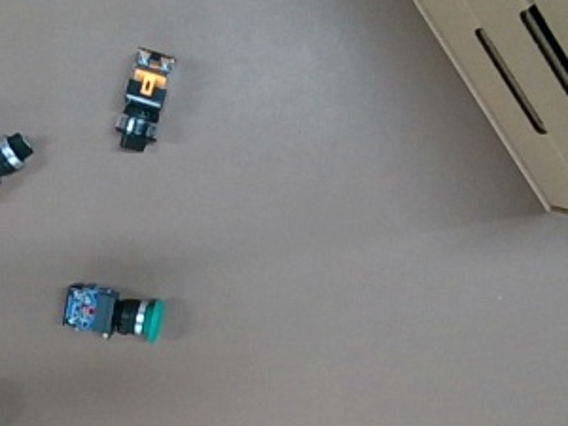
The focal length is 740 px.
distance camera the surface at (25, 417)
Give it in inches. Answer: 24.0
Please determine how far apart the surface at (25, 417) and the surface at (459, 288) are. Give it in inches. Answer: 15.4
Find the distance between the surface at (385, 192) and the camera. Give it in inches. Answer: 24.5
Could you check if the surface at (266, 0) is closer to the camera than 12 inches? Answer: Nope
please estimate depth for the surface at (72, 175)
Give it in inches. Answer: 23.4
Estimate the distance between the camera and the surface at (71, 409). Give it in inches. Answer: 24.1
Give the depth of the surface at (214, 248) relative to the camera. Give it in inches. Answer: 24.1
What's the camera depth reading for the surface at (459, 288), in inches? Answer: 25.1
